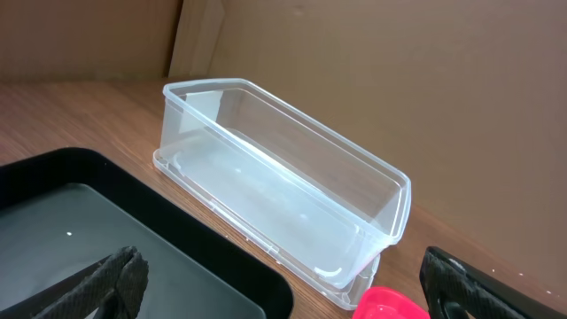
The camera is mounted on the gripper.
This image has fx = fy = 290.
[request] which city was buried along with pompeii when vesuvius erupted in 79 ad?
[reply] herculaneum was also buried in that eruption.
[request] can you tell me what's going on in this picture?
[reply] a clear plastic bin and a dark tray sit on a wooden surface, with part of a red object and dark gripper tips at the bottom edge.
[request] Let me know the depth of the black tray at (89, 231). Report lengths in inches. Answer in a sentence.
[reply] Relative to the camera, the black tray at (89, 231) sits at a depth of 10.3 inches.
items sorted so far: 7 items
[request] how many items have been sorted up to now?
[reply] 7 items
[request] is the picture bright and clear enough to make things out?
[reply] yes, it's a bit dim in places but the main objects are easy to make out.
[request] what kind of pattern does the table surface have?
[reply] brown wood grain
